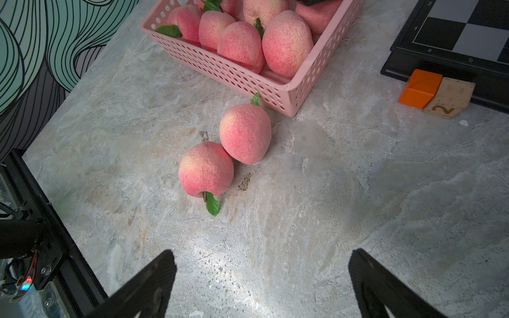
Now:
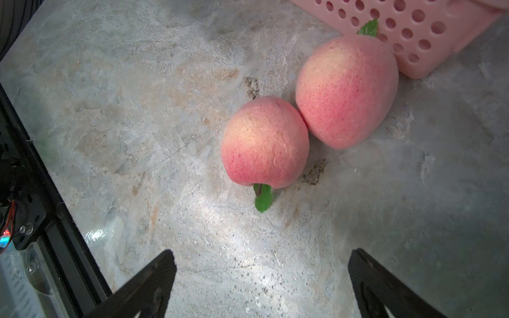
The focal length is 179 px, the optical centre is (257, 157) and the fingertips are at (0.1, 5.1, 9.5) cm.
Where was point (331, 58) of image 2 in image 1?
[227, 118]
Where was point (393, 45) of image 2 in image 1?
[272, 102]
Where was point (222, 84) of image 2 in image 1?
[185, 138]
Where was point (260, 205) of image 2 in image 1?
[212, 210]
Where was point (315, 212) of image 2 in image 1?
[247, 208]
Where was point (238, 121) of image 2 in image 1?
[184, 158]
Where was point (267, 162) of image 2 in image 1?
[200, 176]
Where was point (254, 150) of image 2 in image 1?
[192, 171]
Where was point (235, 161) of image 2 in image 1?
[185, 180]
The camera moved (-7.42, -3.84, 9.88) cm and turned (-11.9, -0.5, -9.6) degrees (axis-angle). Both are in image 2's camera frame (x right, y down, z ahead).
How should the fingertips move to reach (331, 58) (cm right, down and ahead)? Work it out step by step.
Match in image 1: (227, 118)
Lens distortion: small
Corrected for the turn = (227, 118) rotated by (11.9, 0.5, 9.6) degrees = (237, 72)
Parallax in x = 237 − 331 = -94 px
Pixels from centre = 237 − 257 = -20 px
Depth = (focal length × move right − pixels from centre × move ahead) / parallax = (179 × (-7.42) − (-20) × 9.88) / (-94) = (-1328.18 − (-197.6)) / (-94) = -1130.58 / (-94) = 12.0 cm
Right of the camera ≈ 5.0 cm
Down from the camera ≈ -6.2 cm
From the fingertips = (right, down, depth) − fingertips = (5.0, -6.2, 12.0) − (0.1, 5.1, 9.5) = (4.9, -11.3, 2.5) cm
Between the fingers? no
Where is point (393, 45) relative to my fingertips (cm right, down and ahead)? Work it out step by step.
Match in image 1: (272, 102)
Lens distortion: small
Corrected for the turn = (272, 102) rotated by (11.9, 0.5, 9.6) degrees = (288, 62)
Parallax in x = 288 − 393 = -105 px
Pixels from centre = 288 − 257 = 31 px
Depth = (focal length × move right − pixels from centre × move ahead) / parallax = (179 × (-7.42) − 31 × 9.88) / (-105) = (-1328.18 − 306.28) / (-105) = -1634.46 / (-105) = 15.6 cm
Right of the camera ≈ 11.9 cm
Down from the camera ≈ -9.2 cm
From the fingertips = (right, down, depth) − fingertips = (11.9, -9.2, 15.6) − (0.1, 5.1, 9.5) = (11.8, -14.3, 6.1) cm
Between the fingers? no
